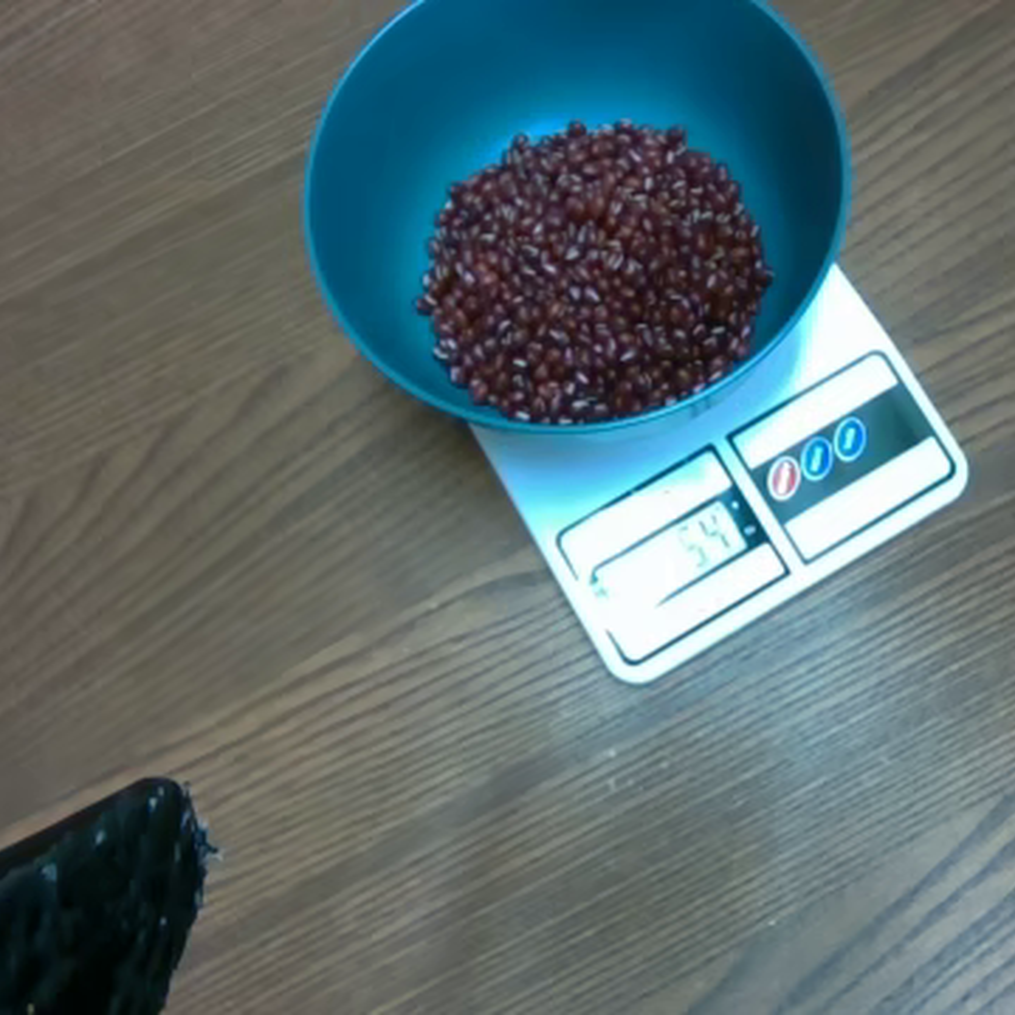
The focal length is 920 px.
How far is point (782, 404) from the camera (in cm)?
34.1
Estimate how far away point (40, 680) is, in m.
0.354
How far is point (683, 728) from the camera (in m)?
0.335
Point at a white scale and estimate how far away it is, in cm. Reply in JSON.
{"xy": [694, 511], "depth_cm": 33.6}
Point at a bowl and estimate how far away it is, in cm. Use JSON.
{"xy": [477, 71], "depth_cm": 32.4}
